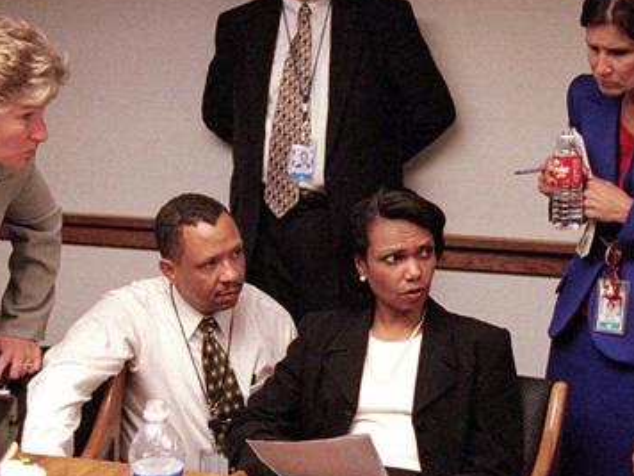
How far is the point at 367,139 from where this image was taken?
3534 mm

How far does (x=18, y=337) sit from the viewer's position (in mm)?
2632

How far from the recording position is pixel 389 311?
2.46 meters

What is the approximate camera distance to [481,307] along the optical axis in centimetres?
384

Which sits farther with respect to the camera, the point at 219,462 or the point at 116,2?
the point at 116,2

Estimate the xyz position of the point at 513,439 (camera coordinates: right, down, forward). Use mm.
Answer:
(424, 434, 2261)

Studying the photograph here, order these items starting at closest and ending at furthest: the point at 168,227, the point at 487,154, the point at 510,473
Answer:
the point at 510,473 → the point at 168,227 → the point at 487,154

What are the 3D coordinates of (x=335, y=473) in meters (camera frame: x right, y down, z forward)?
(0.03, 0.44, 1.97)

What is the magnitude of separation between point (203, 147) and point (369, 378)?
1.97 meters

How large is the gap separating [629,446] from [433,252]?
2.20ft

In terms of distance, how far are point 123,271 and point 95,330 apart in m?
1.83

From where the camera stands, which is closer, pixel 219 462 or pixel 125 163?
pixel 219 462

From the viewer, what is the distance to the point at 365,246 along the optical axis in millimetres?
2467

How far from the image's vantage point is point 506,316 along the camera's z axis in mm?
3803

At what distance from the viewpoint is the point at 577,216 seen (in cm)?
248

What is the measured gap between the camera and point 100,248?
4.35 meters

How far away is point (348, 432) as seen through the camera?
2363 millimetres

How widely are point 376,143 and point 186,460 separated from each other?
4.62 ft

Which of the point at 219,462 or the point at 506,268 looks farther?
the point at 506,268

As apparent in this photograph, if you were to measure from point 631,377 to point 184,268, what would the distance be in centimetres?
111

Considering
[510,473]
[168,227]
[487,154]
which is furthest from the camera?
[487,154]

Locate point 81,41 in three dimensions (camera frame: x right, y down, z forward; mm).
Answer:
(-929, -770, 4302)

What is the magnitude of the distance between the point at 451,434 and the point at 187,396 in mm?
670
